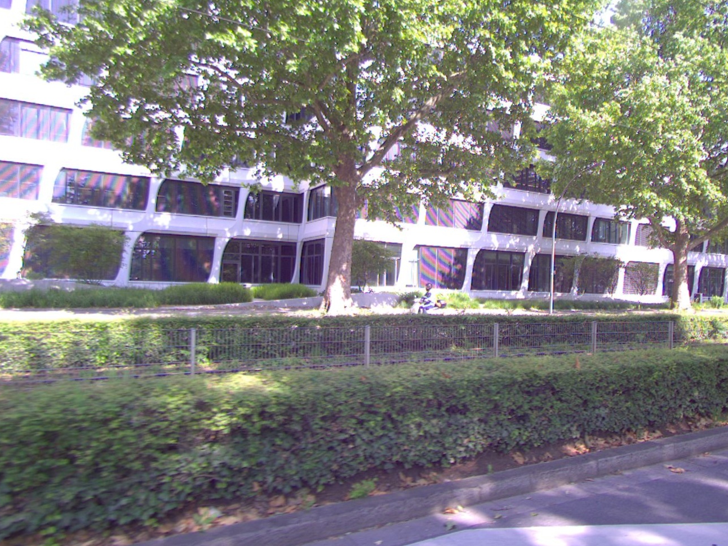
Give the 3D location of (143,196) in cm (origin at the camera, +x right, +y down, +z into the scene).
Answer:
(-1436, -477, 3807)

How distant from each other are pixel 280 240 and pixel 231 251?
3638mm

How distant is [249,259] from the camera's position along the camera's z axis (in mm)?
41186

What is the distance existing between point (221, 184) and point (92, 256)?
1161 centimetres

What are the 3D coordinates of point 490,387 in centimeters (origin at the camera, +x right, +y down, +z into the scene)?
(106, 92, 454)

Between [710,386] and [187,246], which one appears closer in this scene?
[710,386]

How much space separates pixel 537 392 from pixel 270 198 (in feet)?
126

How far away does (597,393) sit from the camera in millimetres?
5180

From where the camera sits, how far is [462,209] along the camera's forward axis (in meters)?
42.2

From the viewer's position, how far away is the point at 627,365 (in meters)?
5.40

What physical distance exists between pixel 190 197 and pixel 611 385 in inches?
1692

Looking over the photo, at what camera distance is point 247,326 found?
10903mm

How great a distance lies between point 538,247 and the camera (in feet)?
149

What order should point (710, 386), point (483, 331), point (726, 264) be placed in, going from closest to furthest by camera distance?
point (710, 386), point (483, 331), point (726, 264)

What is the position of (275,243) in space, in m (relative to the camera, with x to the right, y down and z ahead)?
(-6.47, -2.05, 42.10)

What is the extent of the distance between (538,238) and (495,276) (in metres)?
5.47

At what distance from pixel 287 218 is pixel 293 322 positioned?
3175 centimetres

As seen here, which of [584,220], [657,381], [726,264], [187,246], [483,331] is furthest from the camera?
[726,264]

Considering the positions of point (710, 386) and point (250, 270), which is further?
point (250, 270)

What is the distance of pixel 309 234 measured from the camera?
3978cm

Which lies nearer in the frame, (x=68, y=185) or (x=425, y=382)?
(x=425, y=382)

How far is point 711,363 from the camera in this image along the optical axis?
239 inches

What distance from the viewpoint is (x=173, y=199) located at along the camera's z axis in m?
39.0
